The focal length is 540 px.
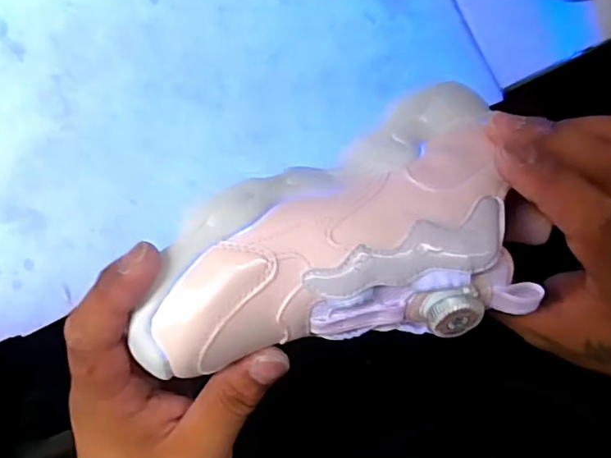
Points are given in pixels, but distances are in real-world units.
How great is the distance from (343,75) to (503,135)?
163mm

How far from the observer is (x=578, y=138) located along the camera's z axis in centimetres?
23.8

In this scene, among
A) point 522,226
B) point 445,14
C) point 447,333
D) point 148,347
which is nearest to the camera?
point 148,347

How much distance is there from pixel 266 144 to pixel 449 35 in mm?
148

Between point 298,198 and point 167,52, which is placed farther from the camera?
point 167,52

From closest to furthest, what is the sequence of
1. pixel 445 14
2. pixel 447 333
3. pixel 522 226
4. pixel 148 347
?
pixel 148 347
pixel 447 333
pixel 522 226
pixel 445 14

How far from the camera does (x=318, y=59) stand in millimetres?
383

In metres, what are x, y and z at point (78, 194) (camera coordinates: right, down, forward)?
(-0.171, -0.026, 0.408)

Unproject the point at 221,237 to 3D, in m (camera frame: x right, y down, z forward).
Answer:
(-0.033, 0.003, 0.213)

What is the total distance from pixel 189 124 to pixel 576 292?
10.72 inches

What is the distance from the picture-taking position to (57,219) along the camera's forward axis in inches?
16.28

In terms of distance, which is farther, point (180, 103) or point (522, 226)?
point (180, 103)

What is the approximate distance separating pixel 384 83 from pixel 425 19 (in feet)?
0.171

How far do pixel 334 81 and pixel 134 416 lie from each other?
10.05 inches

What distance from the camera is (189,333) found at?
8.11 inches

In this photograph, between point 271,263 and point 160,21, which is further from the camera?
point 160,21

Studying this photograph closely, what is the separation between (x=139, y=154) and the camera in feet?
1.306

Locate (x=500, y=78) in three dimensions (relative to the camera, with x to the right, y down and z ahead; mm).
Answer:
(134, -103, 377)

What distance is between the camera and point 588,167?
231 mm

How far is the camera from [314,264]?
218 mm

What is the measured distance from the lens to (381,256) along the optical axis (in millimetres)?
221

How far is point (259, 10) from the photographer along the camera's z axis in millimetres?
383
